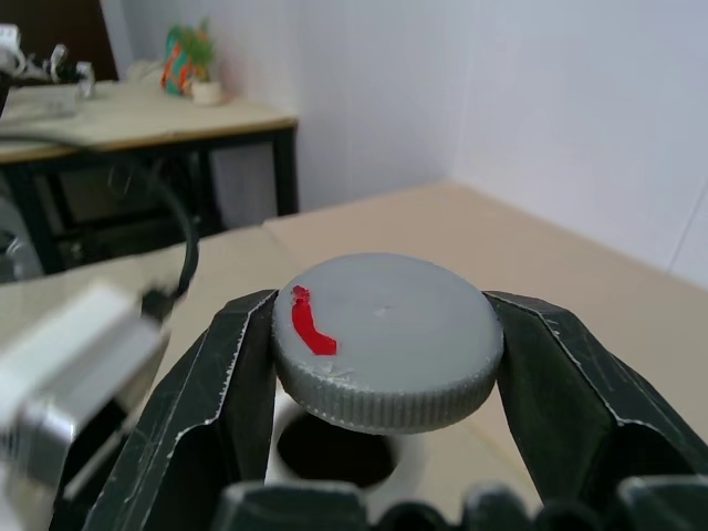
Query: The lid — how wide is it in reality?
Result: 44 mm
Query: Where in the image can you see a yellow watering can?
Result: no yellow watering can in this image
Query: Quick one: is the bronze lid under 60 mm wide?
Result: bronze lid not visible
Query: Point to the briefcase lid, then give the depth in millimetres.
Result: not in this picture
